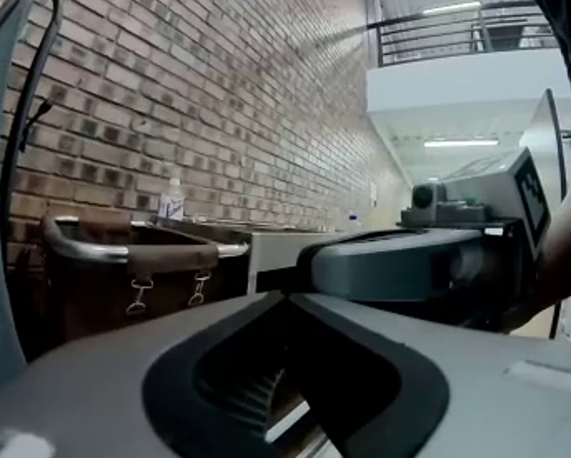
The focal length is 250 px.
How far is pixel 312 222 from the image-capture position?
178.4 cm

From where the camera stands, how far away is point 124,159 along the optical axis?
2.167 feet

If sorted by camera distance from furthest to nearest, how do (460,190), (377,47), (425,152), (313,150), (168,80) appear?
(425,152) → (377,47) → (313,150) → (168,80) → (460,190)

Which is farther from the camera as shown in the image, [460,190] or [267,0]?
[267,0]

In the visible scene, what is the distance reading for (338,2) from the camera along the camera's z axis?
1905mm

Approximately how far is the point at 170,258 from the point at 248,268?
0.554ft

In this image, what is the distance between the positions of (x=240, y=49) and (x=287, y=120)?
501mm

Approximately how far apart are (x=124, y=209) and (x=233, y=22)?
952mm

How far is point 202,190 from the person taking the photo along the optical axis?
0.937 metres

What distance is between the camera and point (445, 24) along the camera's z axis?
2.329m

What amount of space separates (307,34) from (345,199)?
1.465 m

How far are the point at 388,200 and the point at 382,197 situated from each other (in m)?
0.562

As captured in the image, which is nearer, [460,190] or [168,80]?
[460,190]

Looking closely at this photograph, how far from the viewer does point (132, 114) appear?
2.130 feet

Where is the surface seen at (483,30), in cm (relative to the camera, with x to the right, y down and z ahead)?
(257.6, -236.0, 205.4)

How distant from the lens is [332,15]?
5.878 feet

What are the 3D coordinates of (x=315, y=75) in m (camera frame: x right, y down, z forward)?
(0.227, -1.119, 1.619)

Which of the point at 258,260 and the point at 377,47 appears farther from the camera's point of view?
the point at 377,47

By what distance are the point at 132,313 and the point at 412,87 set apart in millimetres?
3265

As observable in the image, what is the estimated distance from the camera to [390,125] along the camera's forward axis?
125.49 inches

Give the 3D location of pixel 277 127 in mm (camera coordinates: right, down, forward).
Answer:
(-46, -554, 1300)

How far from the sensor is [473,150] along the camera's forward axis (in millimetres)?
3531

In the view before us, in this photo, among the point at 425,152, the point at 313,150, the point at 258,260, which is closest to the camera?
the point at 258,260
